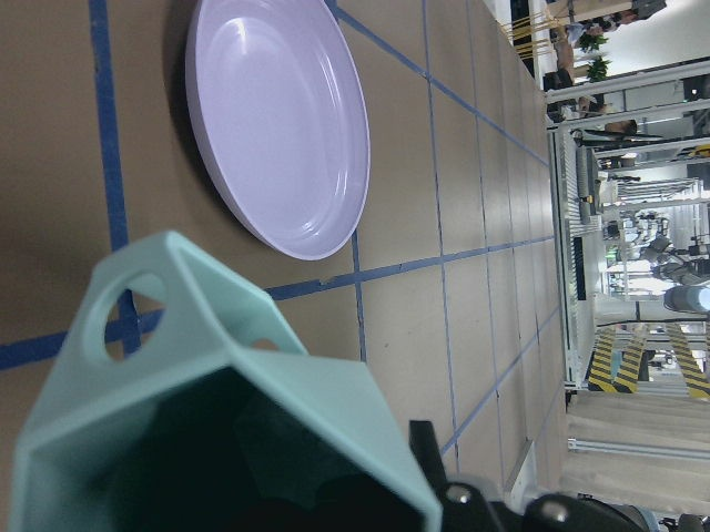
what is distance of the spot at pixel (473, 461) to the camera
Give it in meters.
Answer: 0.764 meters
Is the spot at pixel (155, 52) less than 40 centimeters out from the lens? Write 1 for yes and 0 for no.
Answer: 1
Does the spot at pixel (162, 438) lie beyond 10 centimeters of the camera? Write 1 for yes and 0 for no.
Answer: 1
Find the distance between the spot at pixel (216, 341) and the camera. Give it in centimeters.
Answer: 9.8 centimeters
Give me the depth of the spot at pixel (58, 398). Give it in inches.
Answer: 4.2 inches
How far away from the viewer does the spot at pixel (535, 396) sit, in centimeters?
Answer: 126.1 centimeters
